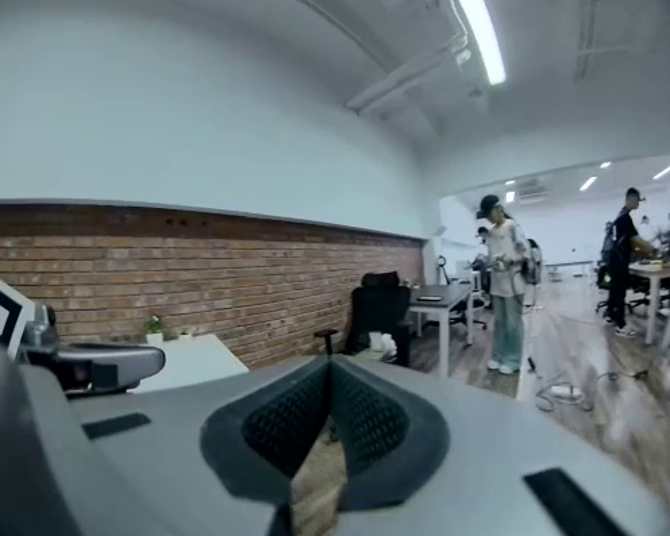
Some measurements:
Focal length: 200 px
| farther from lens, the spot at pixel (x=234, y=135) or the spot at pixel (x=497, y=324) | the spot at pixel (x=497, y=324) |
| the spot at pixel (x=428, y=119) camera range | 2.40 m |
| estimated depth of the spot at pixel (x=332, y=99) | 1.64 m |
| the spot at pixel (x=224, y=374) camera distance | 0.60 m |
